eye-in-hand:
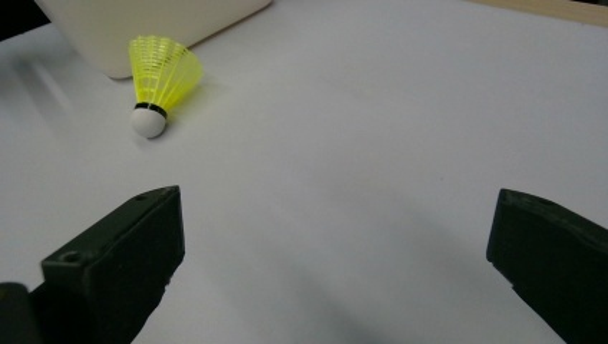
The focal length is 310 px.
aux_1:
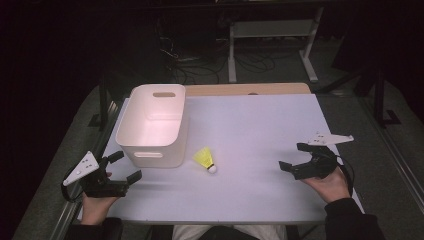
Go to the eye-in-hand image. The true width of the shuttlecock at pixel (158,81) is 5.0 cm.
